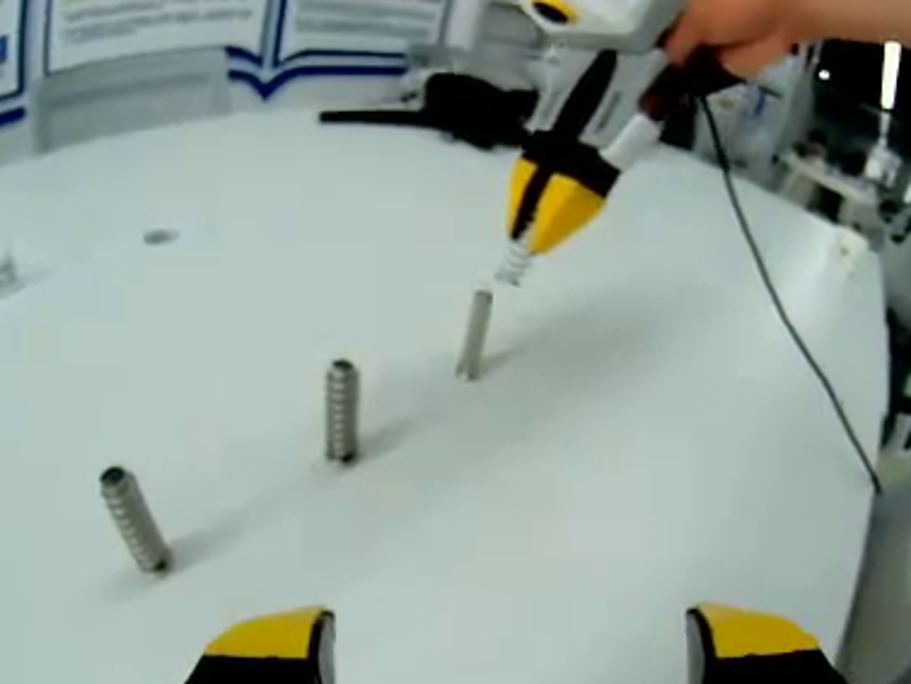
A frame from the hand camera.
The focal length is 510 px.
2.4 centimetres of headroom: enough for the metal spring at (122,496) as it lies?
no
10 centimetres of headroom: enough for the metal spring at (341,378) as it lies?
yes
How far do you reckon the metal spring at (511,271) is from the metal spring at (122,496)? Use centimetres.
23.1
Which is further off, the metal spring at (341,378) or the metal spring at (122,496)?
metal spring at (341,378)
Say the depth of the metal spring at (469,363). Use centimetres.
31.8
